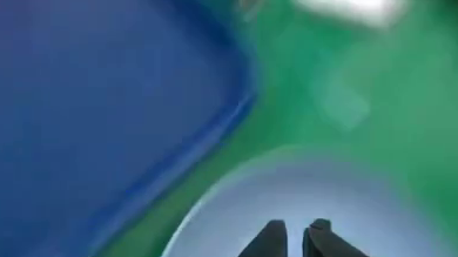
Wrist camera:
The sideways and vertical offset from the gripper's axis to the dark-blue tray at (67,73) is 14 centimeters to the left and 3 centimeters up.
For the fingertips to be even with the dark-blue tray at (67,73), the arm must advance 16 centimeters.
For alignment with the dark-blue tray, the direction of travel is left.
